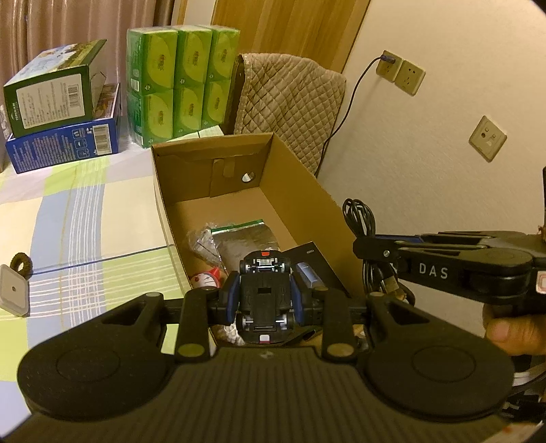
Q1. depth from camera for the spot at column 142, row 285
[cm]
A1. 32.7 cm

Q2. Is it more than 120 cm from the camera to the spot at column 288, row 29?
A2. no

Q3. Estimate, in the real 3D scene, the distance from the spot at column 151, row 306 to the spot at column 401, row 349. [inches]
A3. 3.3 in

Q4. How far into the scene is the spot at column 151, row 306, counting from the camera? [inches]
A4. 3.2 in

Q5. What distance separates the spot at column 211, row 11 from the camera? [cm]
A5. 50.4 cm

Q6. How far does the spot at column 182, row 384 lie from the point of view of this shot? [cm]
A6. 4.7 cm

